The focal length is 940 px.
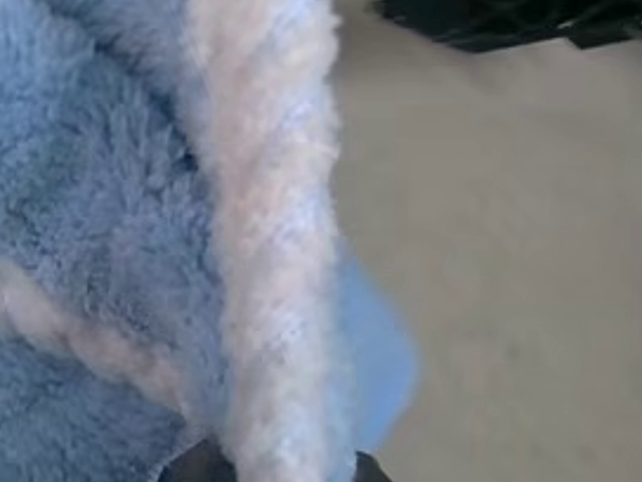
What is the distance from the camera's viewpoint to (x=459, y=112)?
0.897 feet

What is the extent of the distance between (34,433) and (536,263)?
192mm

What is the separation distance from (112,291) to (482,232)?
0.170 metres

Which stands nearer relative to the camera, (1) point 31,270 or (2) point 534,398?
(1) point 31,270

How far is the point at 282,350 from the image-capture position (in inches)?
2.63

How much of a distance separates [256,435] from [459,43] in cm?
19.5

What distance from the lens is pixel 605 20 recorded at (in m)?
0.252

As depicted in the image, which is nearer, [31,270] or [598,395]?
[31,270]

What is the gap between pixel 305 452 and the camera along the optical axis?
0.065 m

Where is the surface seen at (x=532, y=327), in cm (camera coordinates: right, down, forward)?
(5.3, 2.3, 24.8)

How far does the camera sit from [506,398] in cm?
22.8

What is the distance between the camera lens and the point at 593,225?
29.2 centimetres

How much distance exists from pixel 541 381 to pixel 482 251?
3.6cm

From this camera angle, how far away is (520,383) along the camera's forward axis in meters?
0.234

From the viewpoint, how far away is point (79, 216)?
9.4cm

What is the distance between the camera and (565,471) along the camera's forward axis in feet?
0.748

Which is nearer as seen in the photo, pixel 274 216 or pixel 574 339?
pixel 274 216

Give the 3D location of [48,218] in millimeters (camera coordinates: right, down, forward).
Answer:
(-28, -2, 93)

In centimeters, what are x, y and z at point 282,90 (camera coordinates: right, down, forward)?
(-0.3, -1.1, 7.3)
